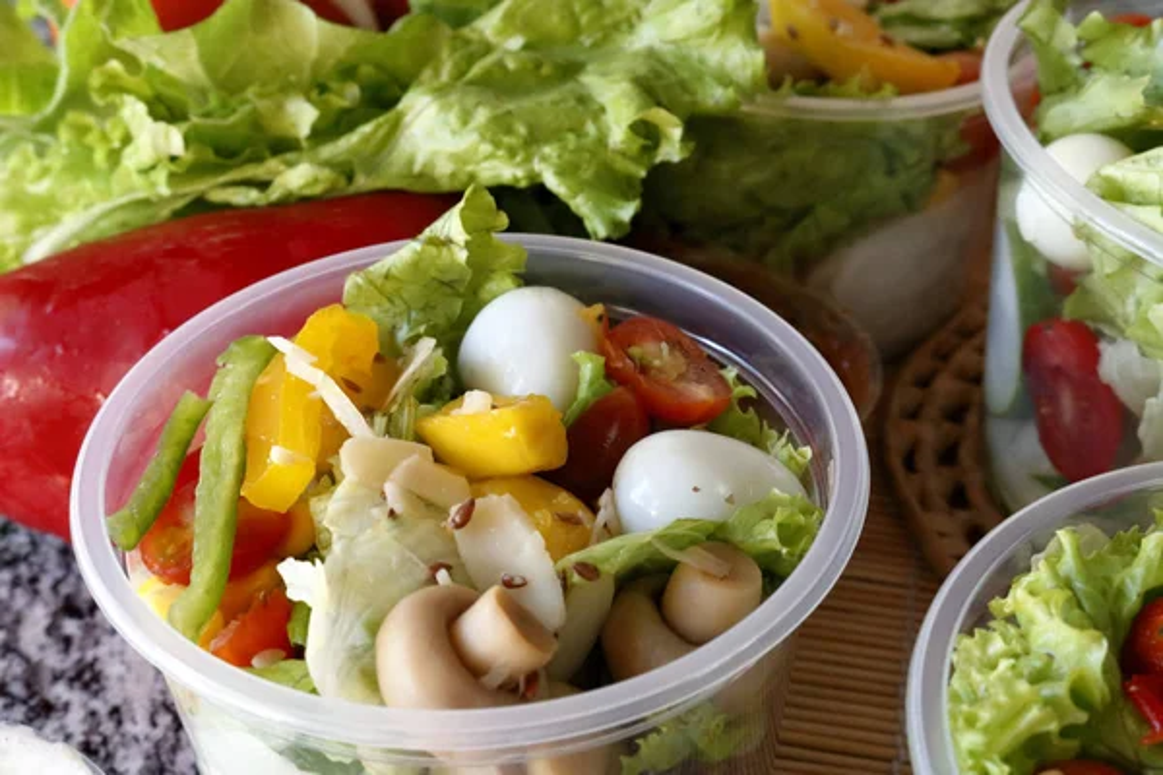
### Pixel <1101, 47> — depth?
about 0.404 meters

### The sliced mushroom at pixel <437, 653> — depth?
about 0.293 meters

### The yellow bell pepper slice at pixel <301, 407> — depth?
about 0.330 meters

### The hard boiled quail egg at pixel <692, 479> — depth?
about 0.322 meters

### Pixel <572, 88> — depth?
about 0.415 meters

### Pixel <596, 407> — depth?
about 0.341 meters

